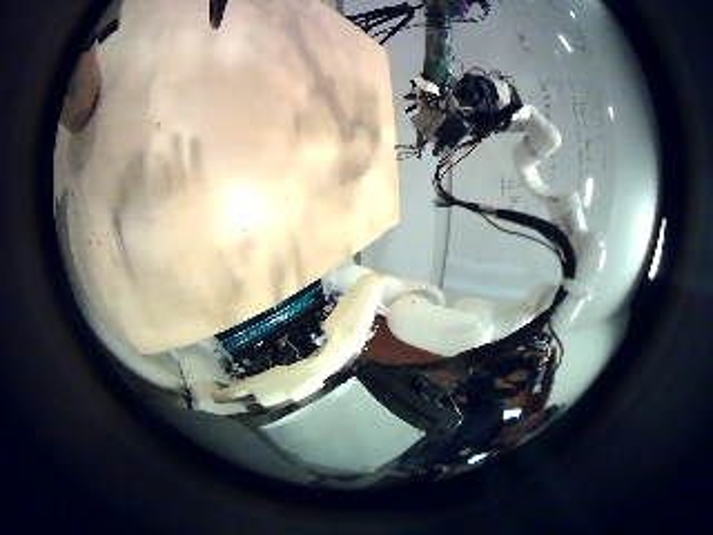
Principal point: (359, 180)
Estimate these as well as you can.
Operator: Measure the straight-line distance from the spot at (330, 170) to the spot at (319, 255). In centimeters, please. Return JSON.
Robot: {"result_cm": 20.9}
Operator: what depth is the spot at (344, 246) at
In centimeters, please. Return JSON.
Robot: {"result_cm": 45.3}
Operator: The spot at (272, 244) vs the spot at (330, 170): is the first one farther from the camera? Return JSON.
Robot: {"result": false}
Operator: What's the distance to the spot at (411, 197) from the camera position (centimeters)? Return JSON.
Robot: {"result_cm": 117.6}
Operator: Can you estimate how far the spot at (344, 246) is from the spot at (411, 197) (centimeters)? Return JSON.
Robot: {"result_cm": 83.6}
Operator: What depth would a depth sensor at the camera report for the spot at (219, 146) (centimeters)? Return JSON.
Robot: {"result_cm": 21.3}
